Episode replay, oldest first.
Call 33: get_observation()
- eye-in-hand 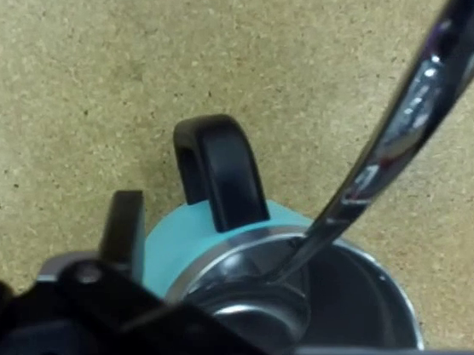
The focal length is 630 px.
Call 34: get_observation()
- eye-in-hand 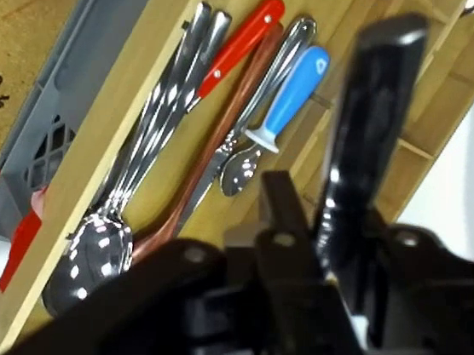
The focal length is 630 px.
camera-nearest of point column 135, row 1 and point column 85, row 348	point column 85, row 348
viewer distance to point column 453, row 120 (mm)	538
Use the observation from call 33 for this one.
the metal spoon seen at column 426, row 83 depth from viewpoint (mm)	135
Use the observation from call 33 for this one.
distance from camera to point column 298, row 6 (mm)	300
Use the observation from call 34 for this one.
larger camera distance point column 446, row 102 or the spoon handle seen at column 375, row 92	point column 446, row 102
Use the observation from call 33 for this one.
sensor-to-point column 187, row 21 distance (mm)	289
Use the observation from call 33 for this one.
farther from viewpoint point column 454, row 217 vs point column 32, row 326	point column 454, row 217
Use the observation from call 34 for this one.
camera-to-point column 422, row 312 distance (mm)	106
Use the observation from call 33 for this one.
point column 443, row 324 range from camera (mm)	332
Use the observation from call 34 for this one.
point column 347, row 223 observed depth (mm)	135
